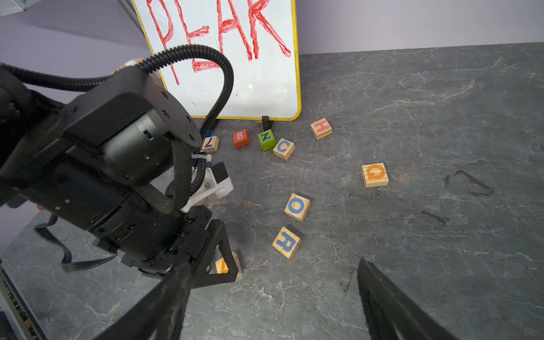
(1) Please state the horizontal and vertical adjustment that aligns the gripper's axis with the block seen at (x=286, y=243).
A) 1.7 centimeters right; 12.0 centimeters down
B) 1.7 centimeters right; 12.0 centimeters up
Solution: A
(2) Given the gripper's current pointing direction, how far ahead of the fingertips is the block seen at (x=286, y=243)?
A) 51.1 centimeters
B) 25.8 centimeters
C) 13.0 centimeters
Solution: C
